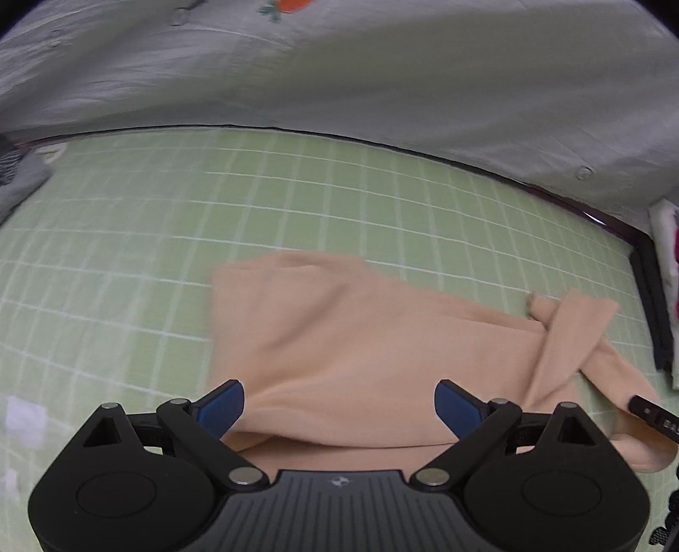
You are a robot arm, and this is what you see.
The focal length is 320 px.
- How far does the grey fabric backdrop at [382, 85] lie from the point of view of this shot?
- About 11.5 inches.
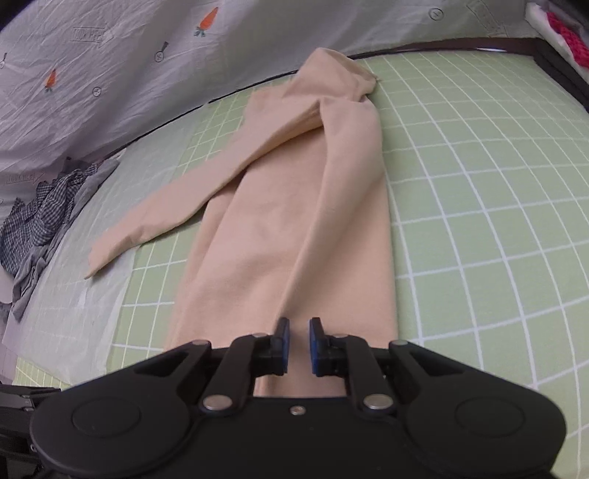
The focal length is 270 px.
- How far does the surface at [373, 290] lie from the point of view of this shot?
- About 6.2 inches.
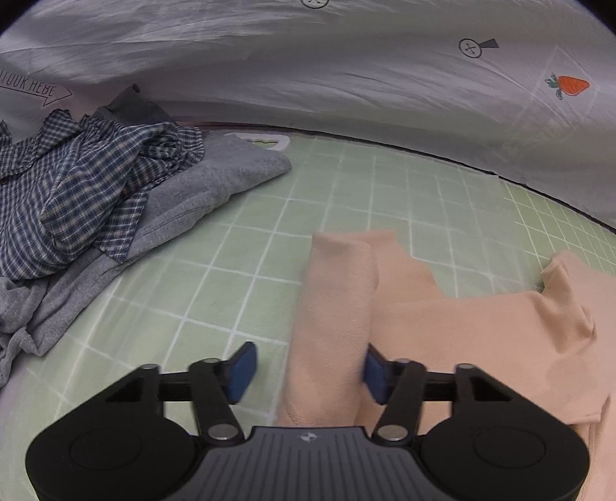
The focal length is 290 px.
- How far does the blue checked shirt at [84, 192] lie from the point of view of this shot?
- About 7.0 inches.
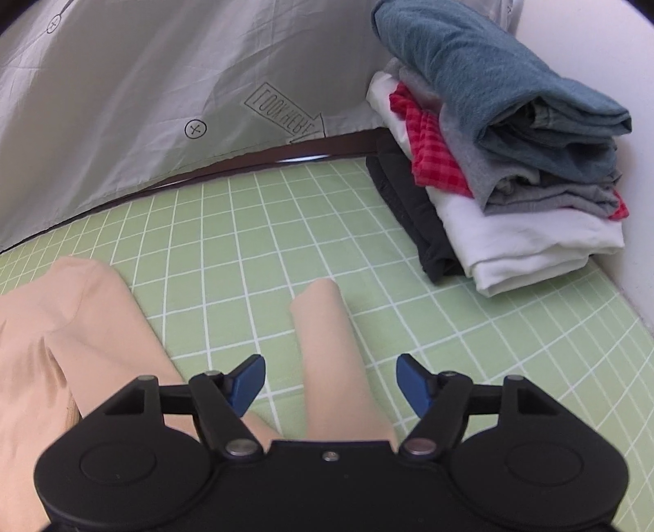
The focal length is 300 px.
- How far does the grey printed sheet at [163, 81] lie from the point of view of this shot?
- About 10.7 inches.
